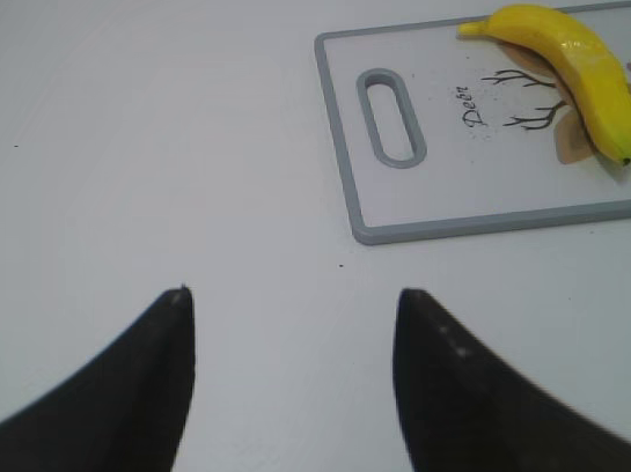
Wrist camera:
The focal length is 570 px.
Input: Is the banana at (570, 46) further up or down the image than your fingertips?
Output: Up.
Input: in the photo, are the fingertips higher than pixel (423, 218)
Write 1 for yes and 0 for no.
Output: 0.
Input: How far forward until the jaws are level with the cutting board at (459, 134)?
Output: 33.0cm.
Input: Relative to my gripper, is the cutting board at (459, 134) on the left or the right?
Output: Right.
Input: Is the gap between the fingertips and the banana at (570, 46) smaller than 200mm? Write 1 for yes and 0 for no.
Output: 0
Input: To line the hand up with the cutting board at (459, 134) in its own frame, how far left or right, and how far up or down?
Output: Right by 13.4cm; down by 5.0cm.
